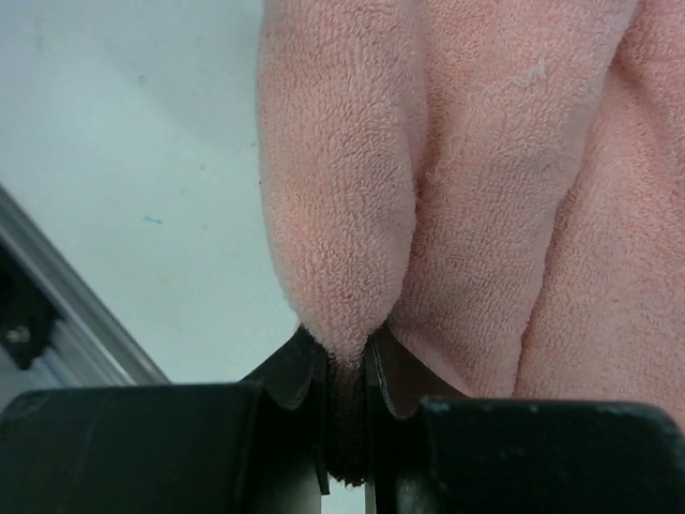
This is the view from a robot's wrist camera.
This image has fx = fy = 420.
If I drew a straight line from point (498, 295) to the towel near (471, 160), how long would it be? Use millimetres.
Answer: 40
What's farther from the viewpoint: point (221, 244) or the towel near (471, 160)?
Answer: point (221, 244)
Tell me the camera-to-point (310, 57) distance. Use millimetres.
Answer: 103
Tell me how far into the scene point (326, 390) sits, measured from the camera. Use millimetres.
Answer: 75
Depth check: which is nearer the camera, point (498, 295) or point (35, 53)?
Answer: point (498, 295)
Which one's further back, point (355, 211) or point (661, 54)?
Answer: point (661, 54)
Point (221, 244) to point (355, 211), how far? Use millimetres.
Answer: 150
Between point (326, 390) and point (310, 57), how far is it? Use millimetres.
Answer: 79
